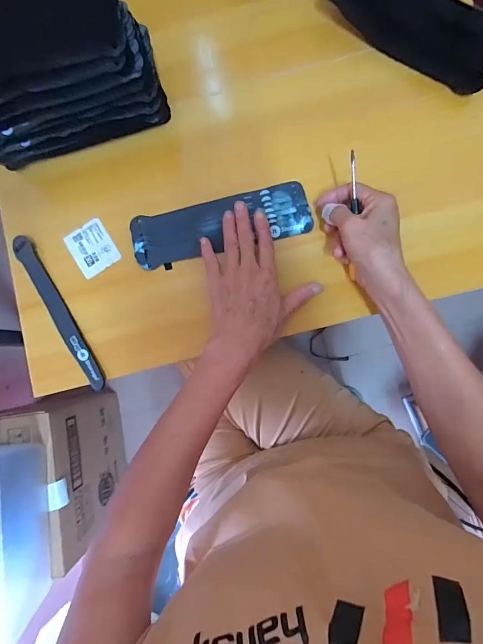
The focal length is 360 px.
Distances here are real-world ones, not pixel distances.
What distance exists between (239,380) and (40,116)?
337 mm

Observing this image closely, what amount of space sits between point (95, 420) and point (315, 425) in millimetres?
574

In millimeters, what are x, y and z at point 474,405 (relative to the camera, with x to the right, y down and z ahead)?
(199, 71, 306)

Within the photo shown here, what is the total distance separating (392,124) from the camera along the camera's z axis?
0.469 m

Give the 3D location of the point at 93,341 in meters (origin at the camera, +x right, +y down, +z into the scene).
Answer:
(-0.168, 0.022, 0.407)

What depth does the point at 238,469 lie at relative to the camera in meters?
0.424

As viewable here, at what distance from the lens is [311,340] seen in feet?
2.904

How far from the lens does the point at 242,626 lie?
8.26 inches

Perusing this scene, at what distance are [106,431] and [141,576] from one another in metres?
0.605

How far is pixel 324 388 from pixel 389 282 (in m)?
0.188

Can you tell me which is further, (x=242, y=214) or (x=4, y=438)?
(x=4, y=438)

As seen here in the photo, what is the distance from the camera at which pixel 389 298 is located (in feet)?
1.080

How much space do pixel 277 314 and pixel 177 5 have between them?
15.83 inches

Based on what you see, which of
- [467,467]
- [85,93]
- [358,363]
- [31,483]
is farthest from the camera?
[358,363]

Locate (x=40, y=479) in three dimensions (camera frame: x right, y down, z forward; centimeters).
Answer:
(-34.8, 27.2, 62.0)

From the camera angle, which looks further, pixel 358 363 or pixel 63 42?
pixel 358 363

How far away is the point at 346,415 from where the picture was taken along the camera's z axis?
0.449m

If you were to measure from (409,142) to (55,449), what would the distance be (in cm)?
73.8

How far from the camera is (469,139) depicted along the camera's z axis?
16.38 inches

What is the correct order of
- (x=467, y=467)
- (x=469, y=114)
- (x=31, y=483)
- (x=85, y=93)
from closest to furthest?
(x=467, y=467) < (x=85, y=93) < (x=469, y=114) < (x=31, y=483)

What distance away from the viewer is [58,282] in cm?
42.1

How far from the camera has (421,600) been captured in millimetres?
191

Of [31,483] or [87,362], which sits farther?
[31,483]
